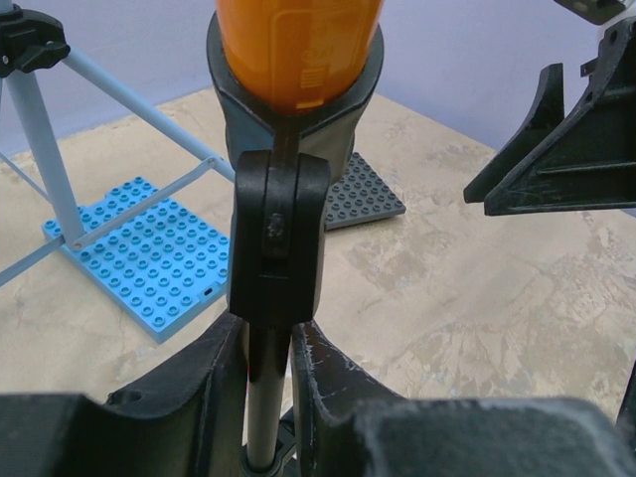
**Depth order question: does the spot at [612, 229] come after the spot at [62, 182] going away from the camera?**
yes

**How far is the spot at [80, 377] from the spot at [131, 134], in mm?**
Close to 377 millimeters.

**Camera distance of the spot at [157, 62], in mm?**
Around 653 millimeters.

